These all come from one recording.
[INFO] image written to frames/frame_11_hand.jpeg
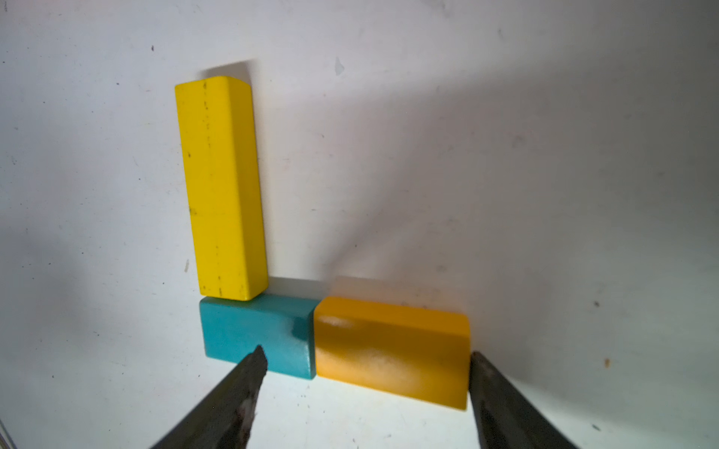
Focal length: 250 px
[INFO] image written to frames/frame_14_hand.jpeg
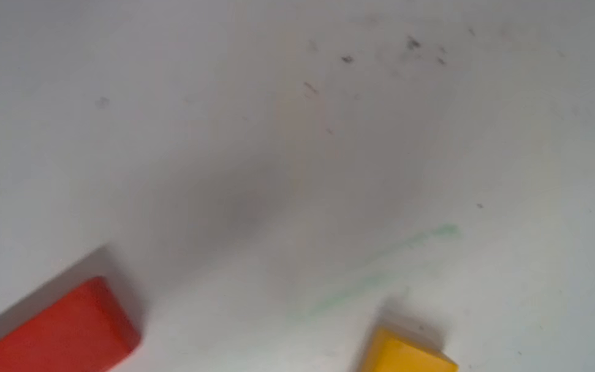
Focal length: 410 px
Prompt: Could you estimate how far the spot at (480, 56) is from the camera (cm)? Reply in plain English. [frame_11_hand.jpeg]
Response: Roughly 8.5 centimeters from the viewpoint.

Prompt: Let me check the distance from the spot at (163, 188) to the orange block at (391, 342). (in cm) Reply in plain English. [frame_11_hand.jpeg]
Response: It comes to 13.6 centimeters.

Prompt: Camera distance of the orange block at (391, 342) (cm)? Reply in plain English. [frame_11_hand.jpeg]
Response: The camera is 9.6 centimeters from the orange block at (391, 342).

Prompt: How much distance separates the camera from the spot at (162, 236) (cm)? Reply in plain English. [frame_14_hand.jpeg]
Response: Around 15.4 centimeters.

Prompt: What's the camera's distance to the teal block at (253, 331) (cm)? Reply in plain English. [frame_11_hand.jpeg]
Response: Roughly 11.5 centimeters.

